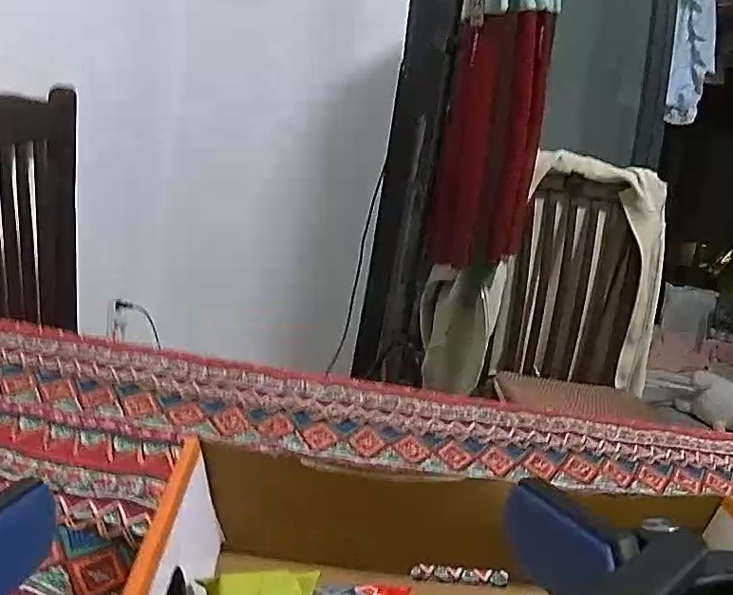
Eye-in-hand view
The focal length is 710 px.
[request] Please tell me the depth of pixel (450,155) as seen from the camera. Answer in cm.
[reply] Pixel (450,155) is at a depth of 151.2cm.
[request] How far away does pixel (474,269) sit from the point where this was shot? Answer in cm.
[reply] From the lens, pixel (474,269) is about 155.2cm away.
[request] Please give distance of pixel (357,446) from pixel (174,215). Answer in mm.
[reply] The distance of pixel (357,446) from pixel (174,215) is about 1448mm.
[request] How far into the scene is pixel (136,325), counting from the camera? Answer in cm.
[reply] Pixel (136,325) appears at a camera distance of 169.2cm.
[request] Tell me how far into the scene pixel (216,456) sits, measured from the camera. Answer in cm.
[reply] Pixel (216,456) has a depth from the camera of 36.4cm.
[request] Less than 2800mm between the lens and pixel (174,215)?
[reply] yes
